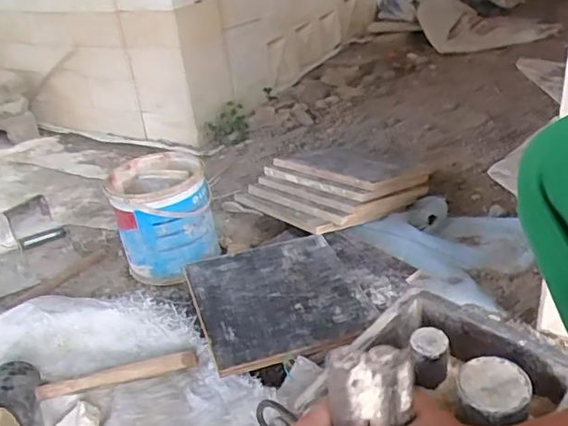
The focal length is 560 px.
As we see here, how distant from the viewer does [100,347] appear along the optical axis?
2.811 feet

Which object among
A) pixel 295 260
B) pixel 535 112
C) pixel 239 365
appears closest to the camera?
pixel 239 365

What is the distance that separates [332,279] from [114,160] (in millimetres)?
862

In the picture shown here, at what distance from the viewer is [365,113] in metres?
1.71

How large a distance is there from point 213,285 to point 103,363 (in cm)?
20.0

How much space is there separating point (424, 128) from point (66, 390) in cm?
111.9

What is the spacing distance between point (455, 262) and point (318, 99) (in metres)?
0.91

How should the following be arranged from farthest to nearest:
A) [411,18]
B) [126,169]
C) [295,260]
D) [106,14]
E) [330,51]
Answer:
[411,18] > [330,51] > [106,14] > [126,169] > [295,260]

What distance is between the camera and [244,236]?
1.10 meters

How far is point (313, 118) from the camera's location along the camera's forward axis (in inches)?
65.09

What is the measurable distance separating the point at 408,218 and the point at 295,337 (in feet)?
1.31

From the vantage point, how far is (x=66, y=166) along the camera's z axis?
1501mm

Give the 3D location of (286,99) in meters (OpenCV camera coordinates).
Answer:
(0.007, -0.353, 1.736)

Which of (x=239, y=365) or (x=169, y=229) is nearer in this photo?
(x=239, y=365)

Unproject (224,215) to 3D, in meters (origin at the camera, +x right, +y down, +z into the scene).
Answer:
(-0.127, 0.006, 1.203)

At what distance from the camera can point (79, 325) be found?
864 mm

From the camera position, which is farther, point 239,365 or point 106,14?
point 106,14

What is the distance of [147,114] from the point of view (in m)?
1.51

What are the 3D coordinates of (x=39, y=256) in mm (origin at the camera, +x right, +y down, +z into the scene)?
(-476, 86, 1090)

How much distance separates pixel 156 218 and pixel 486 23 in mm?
1880

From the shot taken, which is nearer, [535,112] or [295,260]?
[295,260]

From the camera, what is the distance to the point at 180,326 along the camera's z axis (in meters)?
0.85

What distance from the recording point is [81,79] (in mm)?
1513
